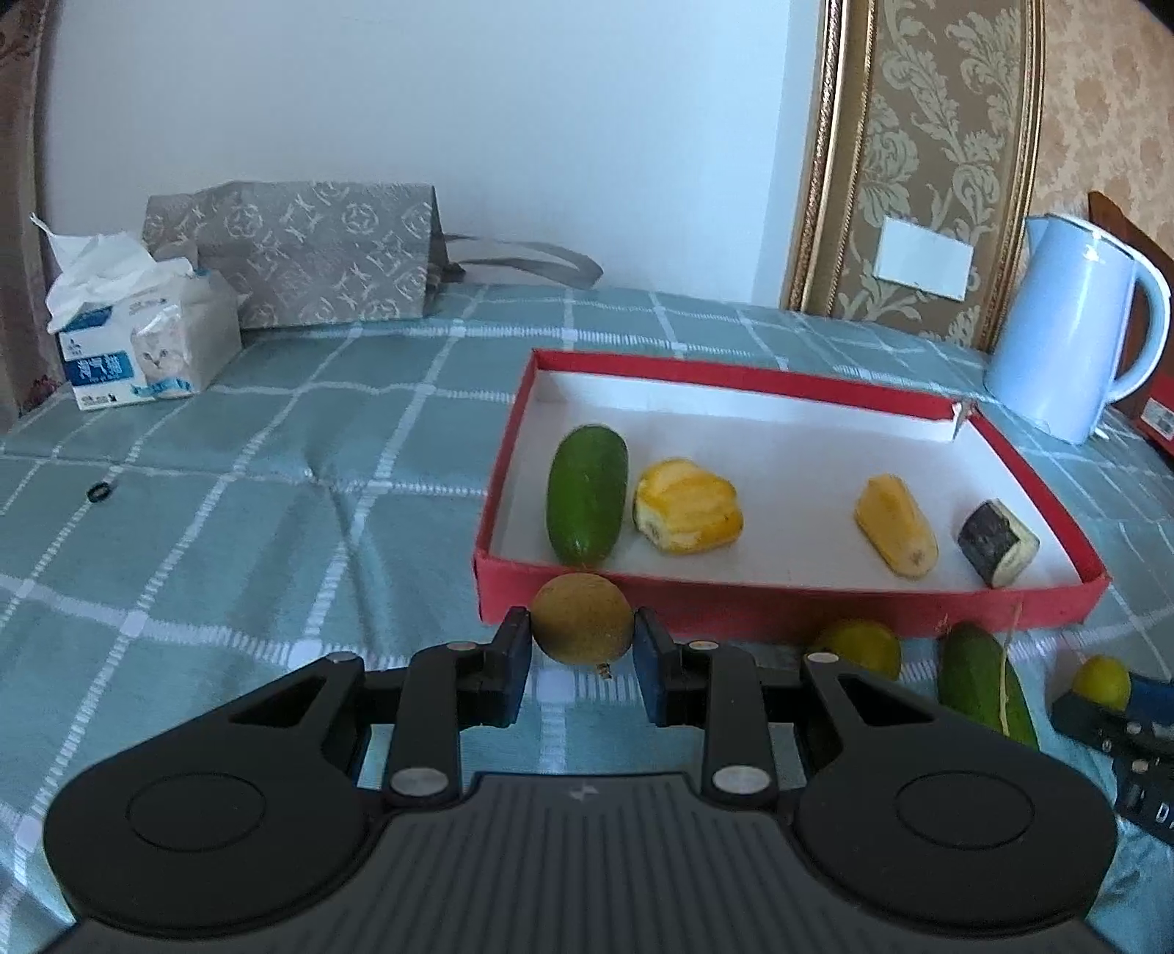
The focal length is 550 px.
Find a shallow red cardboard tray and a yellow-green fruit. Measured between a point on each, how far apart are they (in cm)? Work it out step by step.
Shallow red cardboard tray: pixel (695, 607), depth ≈ 18.0 cm
Yellow-green fruit: pixel (580, 617), depth ≈ 13.6 cm
Offset in the image plane ≈ 3.9 cm
Depth offset = 18.0 - 13.6 = 4.4 cm
Total distance = √(offset in the image plane² + depth offset²) = √(3.9² + 4.4²) = 5.9 cm
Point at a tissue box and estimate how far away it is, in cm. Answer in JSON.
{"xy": [169, 339], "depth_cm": 28.7}
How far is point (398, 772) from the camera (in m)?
0.061
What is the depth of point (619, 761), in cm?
15.5
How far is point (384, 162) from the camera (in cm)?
60.7
